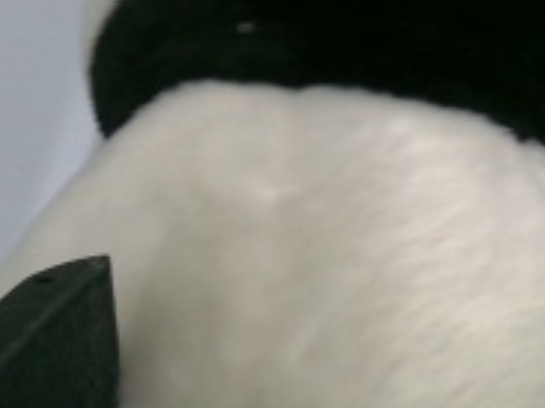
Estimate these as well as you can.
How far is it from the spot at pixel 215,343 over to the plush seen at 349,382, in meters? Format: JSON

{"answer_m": 0.020}

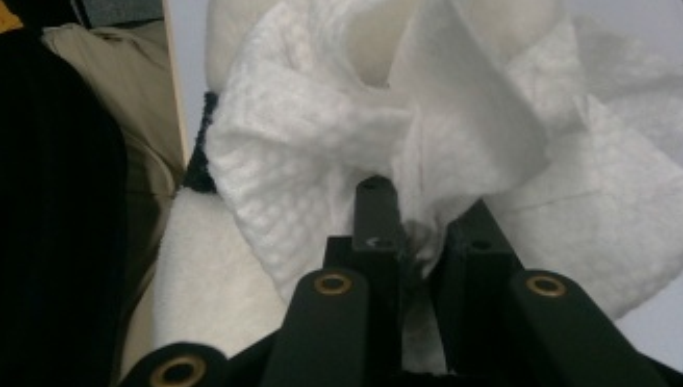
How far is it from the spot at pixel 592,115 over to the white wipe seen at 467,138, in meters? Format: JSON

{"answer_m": 0.043}

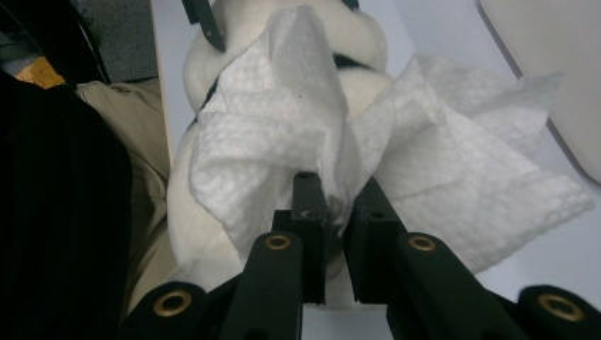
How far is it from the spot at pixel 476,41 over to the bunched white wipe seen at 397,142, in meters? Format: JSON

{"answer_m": 0.271}

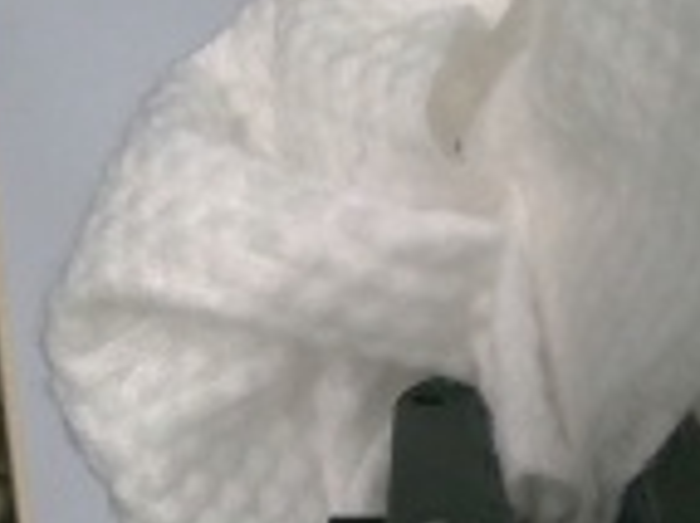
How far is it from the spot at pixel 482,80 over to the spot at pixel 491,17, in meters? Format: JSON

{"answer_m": 0.011}

